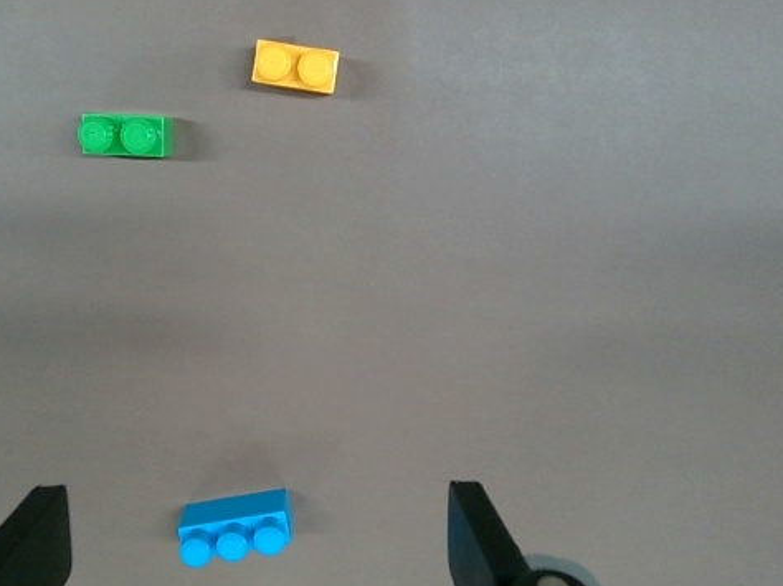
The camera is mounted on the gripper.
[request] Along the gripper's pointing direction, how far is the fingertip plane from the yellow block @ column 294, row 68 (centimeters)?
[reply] 33 cm.
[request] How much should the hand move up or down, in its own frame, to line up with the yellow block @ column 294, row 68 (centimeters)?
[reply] Up: 17 cm.
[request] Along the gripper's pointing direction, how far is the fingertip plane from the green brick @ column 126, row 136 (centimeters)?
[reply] 32 cm.
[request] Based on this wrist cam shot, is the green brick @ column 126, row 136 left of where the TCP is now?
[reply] Yes.
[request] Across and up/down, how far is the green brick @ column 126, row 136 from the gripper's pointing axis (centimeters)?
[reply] Left: 12 cm; up: 12 cm.
